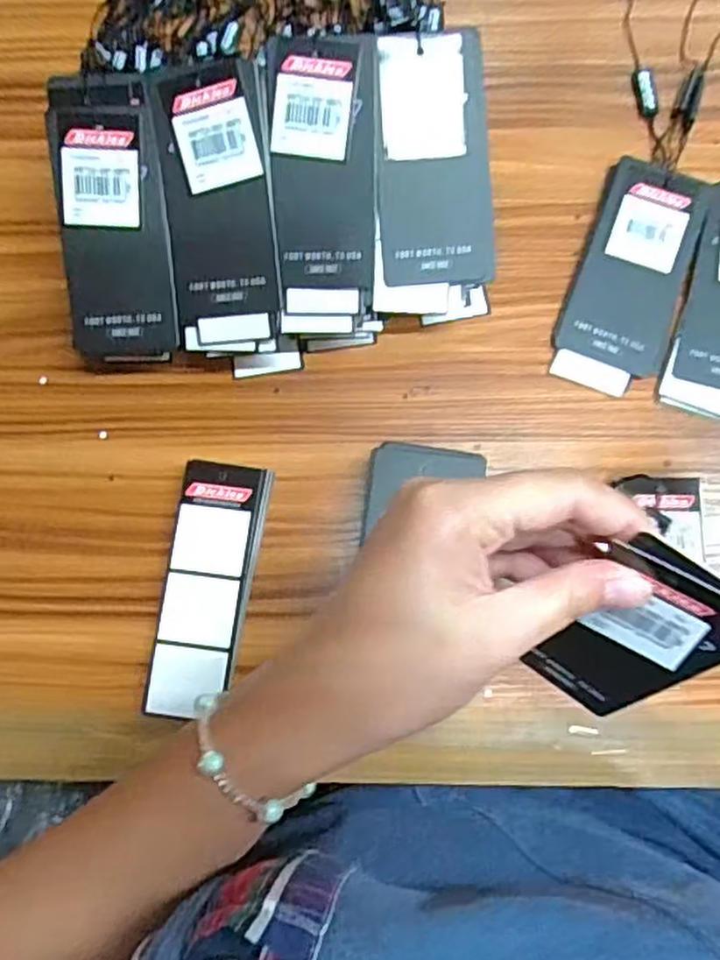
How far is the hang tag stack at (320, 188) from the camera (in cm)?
33.3
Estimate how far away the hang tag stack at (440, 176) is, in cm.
33.5
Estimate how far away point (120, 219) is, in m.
0.324
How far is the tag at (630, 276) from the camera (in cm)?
36.0
